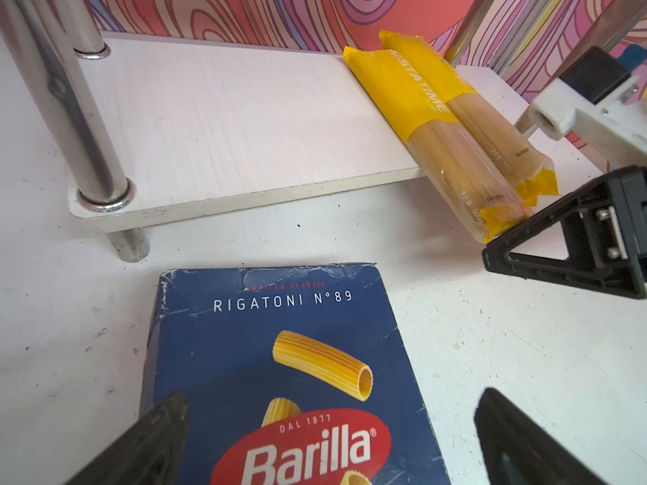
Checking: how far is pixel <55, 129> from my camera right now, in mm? Approximately 145mm.
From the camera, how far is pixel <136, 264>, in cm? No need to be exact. Approximately 24cm.
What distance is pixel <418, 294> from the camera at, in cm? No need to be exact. Approximately 29cm.
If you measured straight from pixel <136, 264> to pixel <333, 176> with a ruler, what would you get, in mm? Approximately 175mm.
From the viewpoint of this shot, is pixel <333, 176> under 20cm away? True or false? False.
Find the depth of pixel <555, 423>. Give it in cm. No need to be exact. Approximately 25cm.
